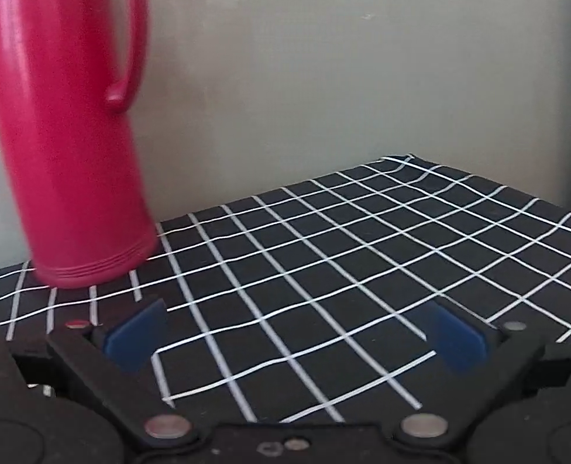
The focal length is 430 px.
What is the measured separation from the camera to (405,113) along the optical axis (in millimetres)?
597

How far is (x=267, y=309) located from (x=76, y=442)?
25.7 cm

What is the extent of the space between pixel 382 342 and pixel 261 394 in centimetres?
8.1

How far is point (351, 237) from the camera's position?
0.390 meters

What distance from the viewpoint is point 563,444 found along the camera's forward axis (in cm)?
4.7

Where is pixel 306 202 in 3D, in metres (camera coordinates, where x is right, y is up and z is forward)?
(0.023, 0.032, 0.477)

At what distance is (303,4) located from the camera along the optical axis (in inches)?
19.03

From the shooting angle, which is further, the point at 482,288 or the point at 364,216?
the point at 364,216

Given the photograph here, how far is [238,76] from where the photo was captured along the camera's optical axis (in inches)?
18.96

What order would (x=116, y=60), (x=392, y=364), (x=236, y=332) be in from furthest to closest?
1. (x=116, y=60)
2. (x=236, y=332)
3. (x=392, y=364)

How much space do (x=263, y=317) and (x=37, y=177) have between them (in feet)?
0.737

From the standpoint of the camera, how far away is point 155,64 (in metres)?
0.438

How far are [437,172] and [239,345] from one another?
0.339 m

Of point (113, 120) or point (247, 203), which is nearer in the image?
point (113, 120)

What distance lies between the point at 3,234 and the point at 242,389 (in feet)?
1.178

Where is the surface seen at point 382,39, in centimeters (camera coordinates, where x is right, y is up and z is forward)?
(13.3, 26.2, 54.3)

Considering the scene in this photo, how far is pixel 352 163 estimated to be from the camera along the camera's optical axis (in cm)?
58.5

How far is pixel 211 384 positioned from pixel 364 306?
117 millimetres

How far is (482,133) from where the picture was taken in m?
0.681

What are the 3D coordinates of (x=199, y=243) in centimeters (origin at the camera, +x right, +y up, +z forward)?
(-8.3, -1.1, 41.7)

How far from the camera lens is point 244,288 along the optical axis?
336 millimetres

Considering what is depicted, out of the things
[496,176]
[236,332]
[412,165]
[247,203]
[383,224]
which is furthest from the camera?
[496,176]

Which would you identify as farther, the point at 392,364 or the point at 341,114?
the point at 341,114
